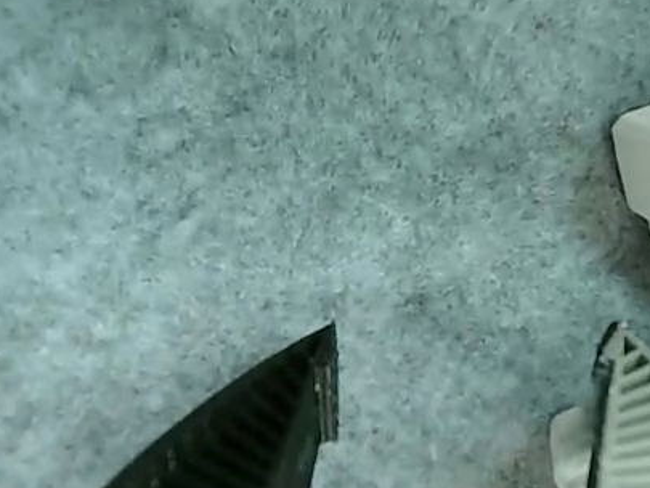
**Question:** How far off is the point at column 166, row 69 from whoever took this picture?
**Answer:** Around 12.7 cm

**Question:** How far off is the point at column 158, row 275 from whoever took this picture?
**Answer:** Around 13.3 cm

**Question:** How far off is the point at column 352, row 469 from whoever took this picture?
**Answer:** Around 14.2 cm

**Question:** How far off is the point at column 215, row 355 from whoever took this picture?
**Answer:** Around 13.6 cm

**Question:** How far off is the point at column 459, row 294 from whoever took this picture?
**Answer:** Around 13.9 cm

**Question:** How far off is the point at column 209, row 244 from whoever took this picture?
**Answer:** Around 13.3 cm

